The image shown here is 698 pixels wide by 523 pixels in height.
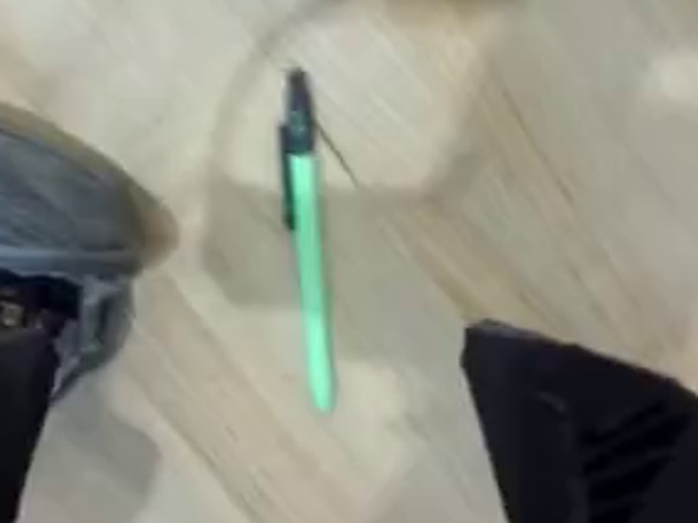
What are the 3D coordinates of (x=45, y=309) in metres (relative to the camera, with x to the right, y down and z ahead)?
(-0.123, 0.019, 0.355)

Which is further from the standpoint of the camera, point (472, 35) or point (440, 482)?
point (440, 482)

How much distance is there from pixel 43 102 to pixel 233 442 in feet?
0.560

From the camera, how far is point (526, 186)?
36.3 cm

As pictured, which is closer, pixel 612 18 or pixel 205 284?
pixel 612 18

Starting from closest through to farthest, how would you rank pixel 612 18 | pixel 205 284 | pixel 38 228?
pixel 38 228 < pixel 612 18 < pixel 205 284

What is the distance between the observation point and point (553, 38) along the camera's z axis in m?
0.347

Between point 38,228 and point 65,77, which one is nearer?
point 38,228

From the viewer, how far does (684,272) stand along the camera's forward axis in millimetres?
369

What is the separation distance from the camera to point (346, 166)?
36.5 centimetres

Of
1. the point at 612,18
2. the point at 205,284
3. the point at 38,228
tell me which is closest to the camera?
the point at 38,228

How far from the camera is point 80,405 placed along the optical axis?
0.404m

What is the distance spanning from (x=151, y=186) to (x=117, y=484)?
14.6cm

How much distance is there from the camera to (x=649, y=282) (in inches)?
14.60

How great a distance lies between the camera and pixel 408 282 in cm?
37.7

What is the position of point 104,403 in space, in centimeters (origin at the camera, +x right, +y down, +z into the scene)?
(-11.2, 6.5, 40.3)

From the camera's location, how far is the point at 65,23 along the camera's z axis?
355 mm

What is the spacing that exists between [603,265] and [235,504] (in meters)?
0.193

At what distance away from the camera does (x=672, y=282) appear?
37.1 centimetres

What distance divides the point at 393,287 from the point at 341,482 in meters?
0.095

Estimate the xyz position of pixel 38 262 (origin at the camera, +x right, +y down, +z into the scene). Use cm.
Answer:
(-11.0, 0.0, 30.8)

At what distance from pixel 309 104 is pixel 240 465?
6.55 inches

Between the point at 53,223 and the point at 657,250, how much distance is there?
0.760ft
